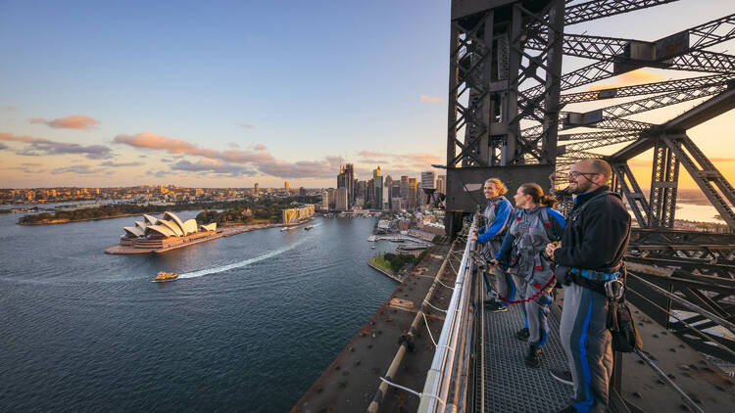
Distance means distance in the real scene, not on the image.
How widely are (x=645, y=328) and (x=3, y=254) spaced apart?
86793mm

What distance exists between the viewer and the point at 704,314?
1787mm

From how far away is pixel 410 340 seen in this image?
8.98ft

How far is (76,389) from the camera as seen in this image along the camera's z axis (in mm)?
18078

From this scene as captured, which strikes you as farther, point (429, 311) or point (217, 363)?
point (217, 363)

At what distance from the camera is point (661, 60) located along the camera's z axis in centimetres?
846

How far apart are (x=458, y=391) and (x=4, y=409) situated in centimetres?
3240

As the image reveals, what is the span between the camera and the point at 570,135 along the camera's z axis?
16531mm

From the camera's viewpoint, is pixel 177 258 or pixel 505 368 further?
pixel 177 258

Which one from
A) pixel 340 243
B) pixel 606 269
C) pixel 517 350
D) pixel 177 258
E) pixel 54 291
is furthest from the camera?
pixel 340 243

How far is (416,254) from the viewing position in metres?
48.2

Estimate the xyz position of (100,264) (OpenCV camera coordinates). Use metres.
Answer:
(-45.57, 9.95, 41.75)

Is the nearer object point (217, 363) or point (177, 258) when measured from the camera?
point (217, 363)

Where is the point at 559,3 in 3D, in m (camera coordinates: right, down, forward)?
(4.99, -5.29, 6.37)

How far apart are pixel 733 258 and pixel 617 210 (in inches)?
353

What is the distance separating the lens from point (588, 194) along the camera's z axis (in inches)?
79.3

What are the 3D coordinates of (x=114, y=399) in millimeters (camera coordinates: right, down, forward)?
(-17667, 13498, 17062)

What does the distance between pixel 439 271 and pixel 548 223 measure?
234cm

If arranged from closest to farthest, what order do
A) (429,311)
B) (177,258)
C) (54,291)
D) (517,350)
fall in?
(517,350)
(429,311)
(54,291)
(177,258)

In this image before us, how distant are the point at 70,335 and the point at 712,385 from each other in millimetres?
39651

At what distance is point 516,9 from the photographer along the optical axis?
706 centimetres

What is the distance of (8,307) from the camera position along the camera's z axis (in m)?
28.1

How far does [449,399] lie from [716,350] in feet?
20.1
